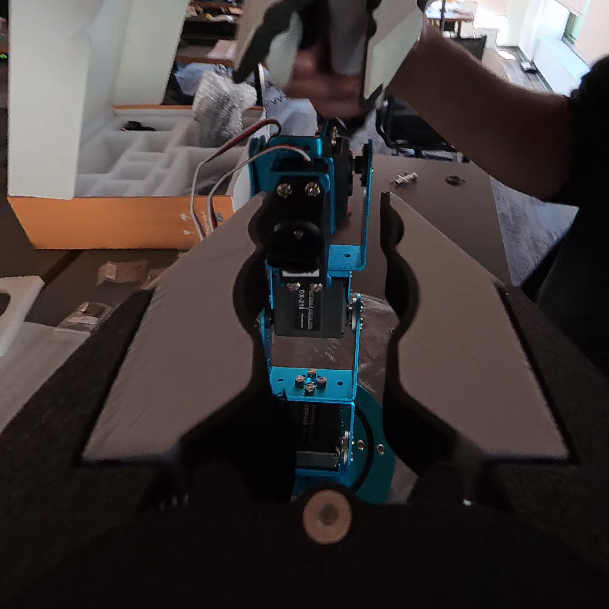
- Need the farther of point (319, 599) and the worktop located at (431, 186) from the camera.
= worktop located at (431, 186)
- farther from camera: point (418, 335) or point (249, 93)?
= point (249, 93)
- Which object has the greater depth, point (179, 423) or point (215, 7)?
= point (215, 7)
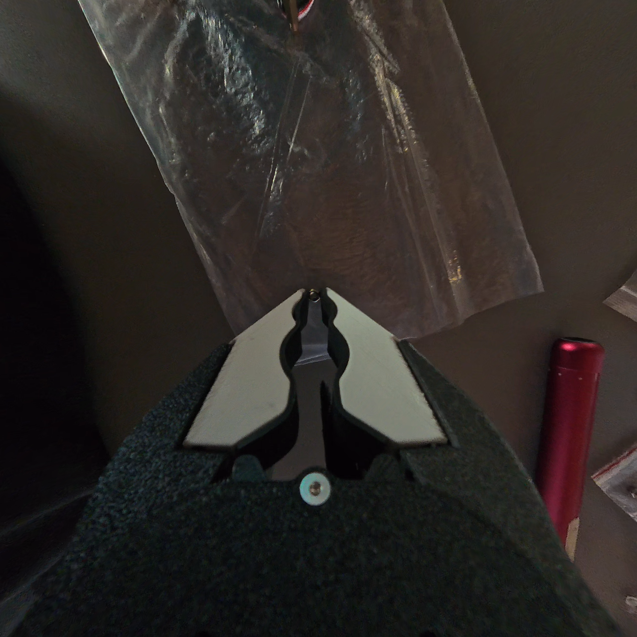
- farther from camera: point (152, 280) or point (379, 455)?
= point (152, 280)
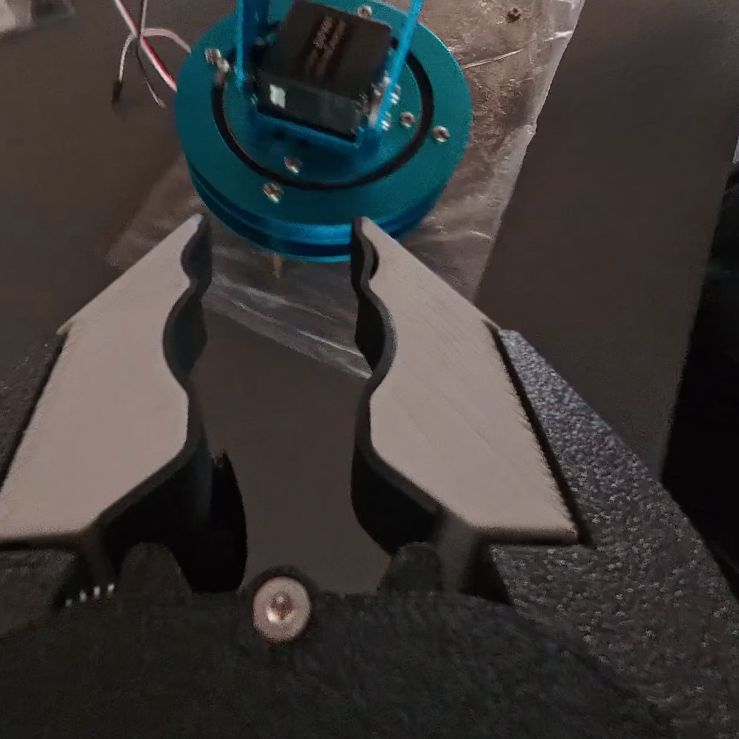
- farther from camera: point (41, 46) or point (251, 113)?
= point (41, 46)
